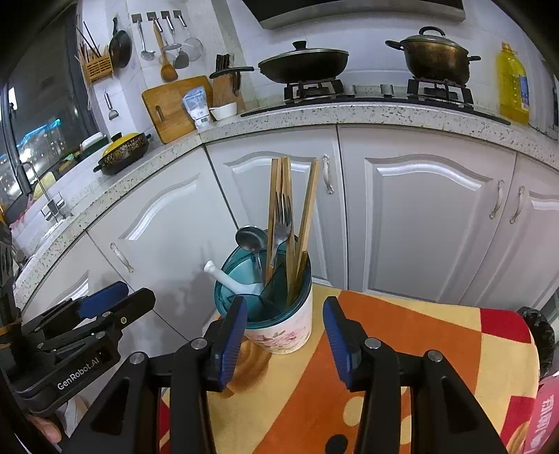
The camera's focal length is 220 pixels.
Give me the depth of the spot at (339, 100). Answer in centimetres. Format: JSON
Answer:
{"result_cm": 40.0}
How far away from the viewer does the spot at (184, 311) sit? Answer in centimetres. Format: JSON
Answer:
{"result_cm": 69.7}
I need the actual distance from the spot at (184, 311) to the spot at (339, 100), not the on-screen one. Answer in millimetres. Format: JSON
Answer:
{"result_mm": 805}
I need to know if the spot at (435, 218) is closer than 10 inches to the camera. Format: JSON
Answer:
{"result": false}
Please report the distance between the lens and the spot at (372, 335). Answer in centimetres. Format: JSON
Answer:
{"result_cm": 27.7}
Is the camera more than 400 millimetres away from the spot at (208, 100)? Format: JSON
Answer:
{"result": true}
